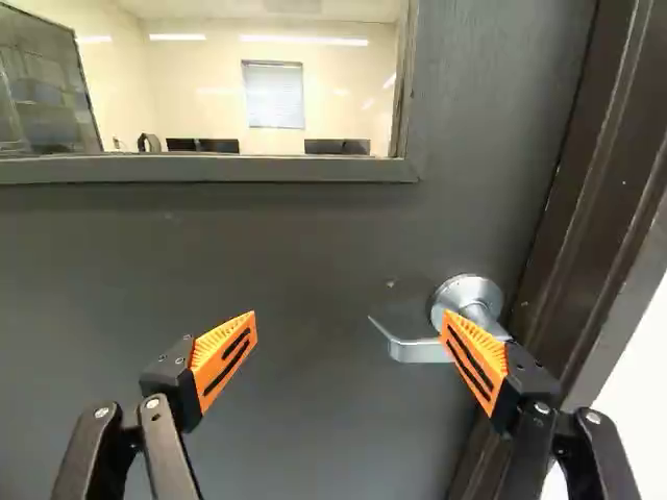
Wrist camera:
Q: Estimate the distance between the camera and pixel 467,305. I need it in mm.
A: roughly 280 millimeters
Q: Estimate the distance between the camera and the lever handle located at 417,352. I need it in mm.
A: roughly 242 millimeters
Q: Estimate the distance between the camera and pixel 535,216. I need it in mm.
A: roughly 267 millimeters
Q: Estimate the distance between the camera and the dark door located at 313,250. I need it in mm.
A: roughly 265 millimeters
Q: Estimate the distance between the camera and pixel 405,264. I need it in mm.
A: roughly 277 millimeters
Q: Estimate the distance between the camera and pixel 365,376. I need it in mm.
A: roughly 329 millimeters
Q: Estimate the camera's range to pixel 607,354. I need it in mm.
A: roughly 225 millimeters
